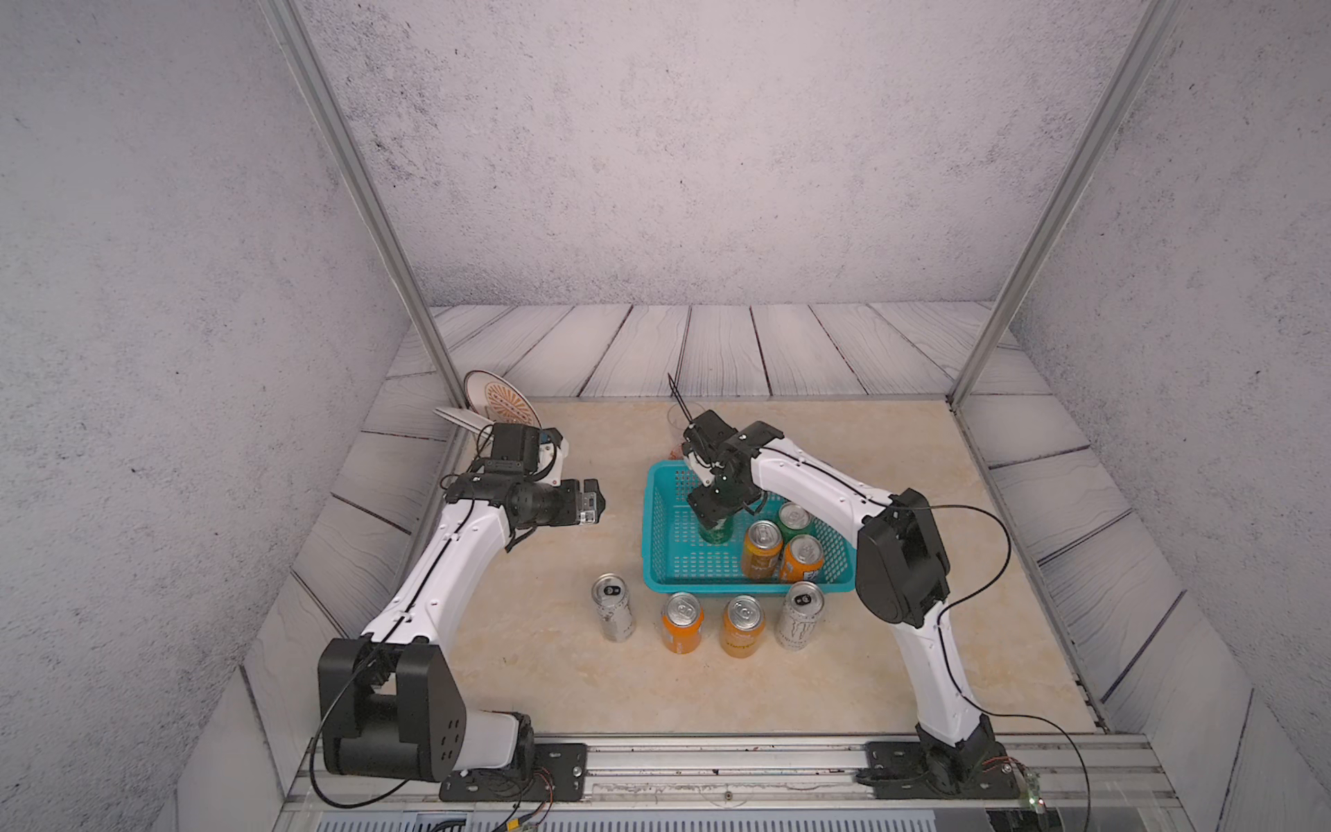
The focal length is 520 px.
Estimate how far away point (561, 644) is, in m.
0.872
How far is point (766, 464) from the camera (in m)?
0.668
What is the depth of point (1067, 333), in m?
0.922
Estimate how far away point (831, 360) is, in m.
1.188
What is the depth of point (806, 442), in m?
1.135
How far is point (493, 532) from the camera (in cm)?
56.0
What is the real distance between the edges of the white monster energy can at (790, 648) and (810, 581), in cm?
12.8
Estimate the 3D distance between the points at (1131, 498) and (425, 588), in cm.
97.1
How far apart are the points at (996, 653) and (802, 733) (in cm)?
35.6
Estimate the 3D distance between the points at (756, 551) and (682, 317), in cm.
51.3
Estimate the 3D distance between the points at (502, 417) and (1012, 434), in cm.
108.9
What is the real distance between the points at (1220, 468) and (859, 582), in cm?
50.3
